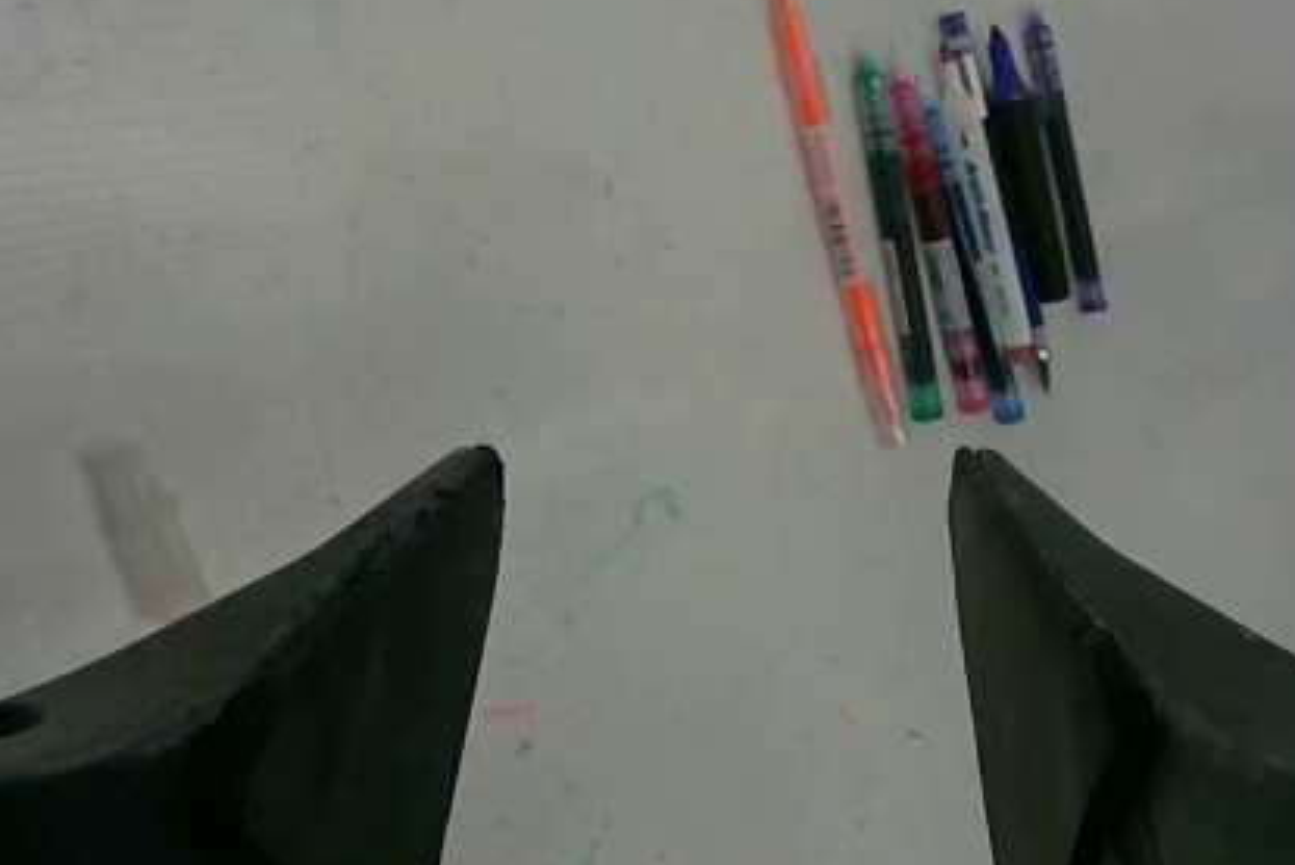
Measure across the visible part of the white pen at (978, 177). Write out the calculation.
Physical size ≈ 12.1 cm
Edges: (946, 14), (1014, 360)
Size in the image = √((1014 - 946)² + (360 - 14)²) = 353 px
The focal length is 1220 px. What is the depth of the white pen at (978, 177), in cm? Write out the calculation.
Distance = focal length · physical size / size in the image = 1220 · 12.1 / 353 = 41.8 cm
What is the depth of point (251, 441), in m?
0.239
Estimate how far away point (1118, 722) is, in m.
0.078
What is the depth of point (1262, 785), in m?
0.055
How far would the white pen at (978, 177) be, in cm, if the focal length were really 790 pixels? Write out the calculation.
Distance = focal length · physical size / size in the image = 790 · 12.1 / 353 = 27.1 cm
